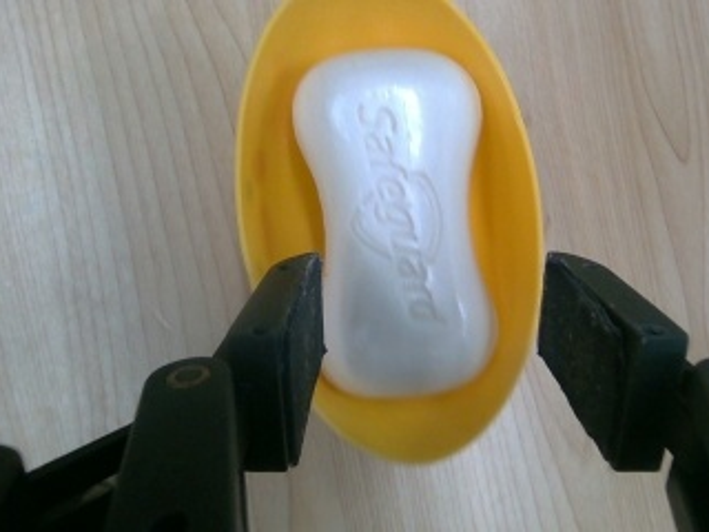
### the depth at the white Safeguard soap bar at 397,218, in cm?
About 11.8 centimetres.

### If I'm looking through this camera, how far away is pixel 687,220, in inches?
I'd say 7.0 inches.

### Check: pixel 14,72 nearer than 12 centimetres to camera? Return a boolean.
false

